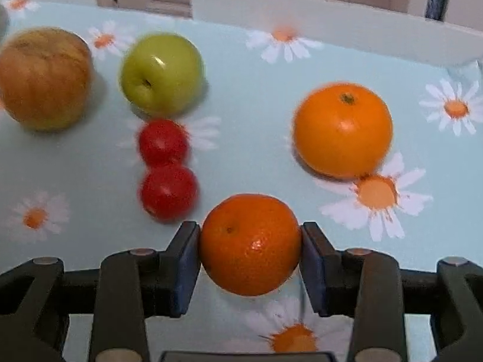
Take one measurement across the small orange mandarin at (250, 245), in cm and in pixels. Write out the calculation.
Real size ~ 3.1 cm
Edge pixels: (250, 194), (250, 296)
Apparent size = 296 - 194 = 102 px
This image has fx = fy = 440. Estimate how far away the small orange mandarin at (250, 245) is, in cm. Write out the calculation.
Distance = focal length * real size / apparent size = 440 * 3.1 / 102 = 13.4 cm
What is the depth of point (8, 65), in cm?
24.8
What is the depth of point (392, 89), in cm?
31.0
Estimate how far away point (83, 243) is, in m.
0.23
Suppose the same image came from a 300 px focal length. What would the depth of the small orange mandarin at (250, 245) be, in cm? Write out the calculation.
Distance = focal length * real size / apparent size = 300 * 3.1 / 102 = 9.1 cm
